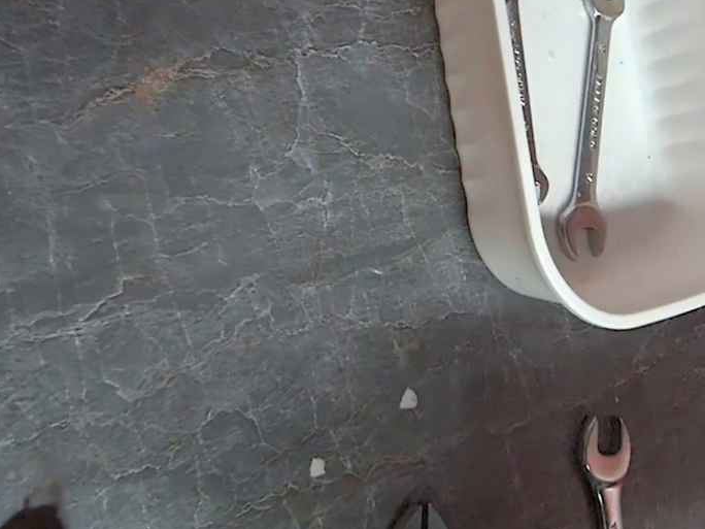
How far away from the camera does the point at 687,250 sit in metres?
0.360

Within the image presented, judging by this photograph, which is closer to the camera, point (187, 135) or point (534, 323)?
point (187, 135)

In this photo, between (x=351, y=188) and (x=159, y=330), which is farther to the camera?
(x=351, y=188)

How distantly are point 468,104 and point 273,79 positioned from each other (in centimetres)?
8.8

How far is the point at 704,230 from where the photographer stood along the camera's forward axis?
0.363 meters

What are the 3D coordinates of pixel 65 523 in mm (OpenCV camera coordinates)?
(-99, 82, 269)

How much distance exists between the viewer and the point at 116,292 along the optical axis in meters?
0.273

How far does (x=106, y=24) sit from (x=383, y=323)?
0.165 m

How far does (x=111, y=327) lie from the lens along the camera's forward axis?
0.894 ft

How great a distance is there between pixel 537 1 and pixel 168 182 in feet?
0.694

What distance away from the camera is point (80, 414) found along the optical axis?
0.270m

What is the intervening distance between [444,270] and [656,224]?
137 millimetres

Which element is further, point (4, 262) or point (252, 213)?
point (252, 213)

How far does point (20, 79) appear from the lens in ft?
0.841

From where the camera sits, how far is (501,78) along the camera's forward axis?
27.0 centimetres

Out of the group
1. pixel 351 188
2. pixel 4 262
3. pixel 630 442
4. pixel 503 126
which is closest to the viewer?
pixel 4 262

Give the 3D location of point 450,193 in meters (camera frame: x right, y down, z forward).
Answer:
(0.048, -0.034, 0.333)

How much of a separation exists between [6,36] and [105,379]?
0.123 metres

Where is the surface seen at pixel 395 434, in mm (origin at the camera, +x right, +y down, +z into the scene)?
(20, 67, 322)

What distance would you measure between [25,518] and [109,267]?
0.181 metres

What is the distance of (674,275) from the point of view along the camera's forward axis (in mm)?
339

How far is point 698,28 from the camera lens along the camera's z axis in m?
0.352

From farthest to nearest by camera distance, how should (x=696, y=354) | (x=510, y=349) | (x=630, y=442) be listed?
(x=696, y=354) > (x=630, y=442) > (x=510, y=349)
